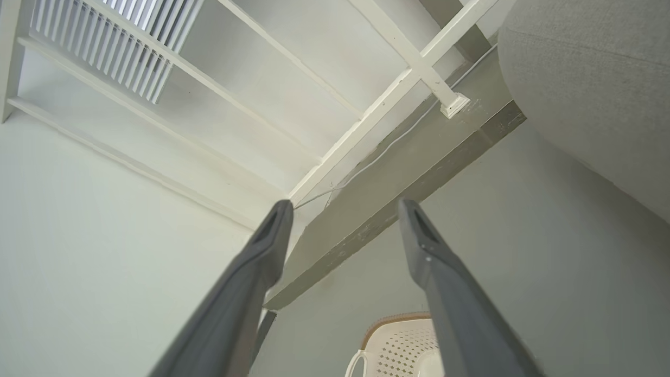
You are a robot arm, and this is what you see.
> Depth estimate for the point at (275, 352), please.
Roughly 971 mm.
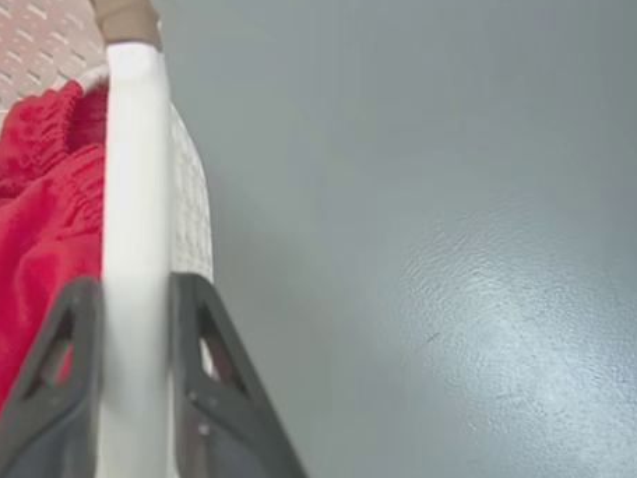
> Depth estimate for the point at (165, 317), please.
Roughly 96 mm.
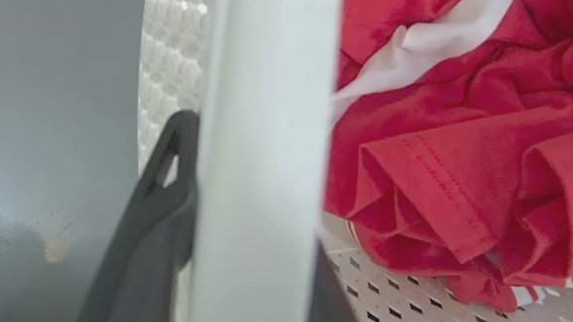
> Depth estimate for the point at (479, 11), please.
Roughly 187 mm.
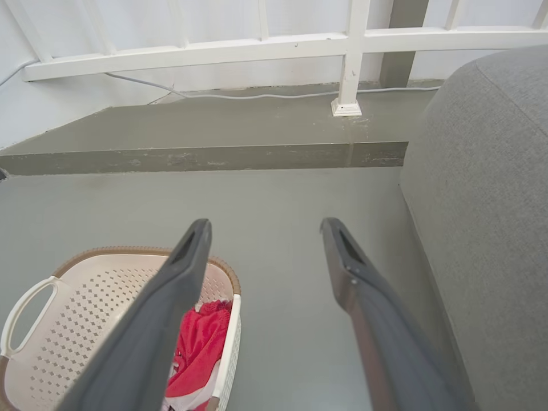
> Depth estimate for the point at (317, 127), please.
Roughly 713 mm.
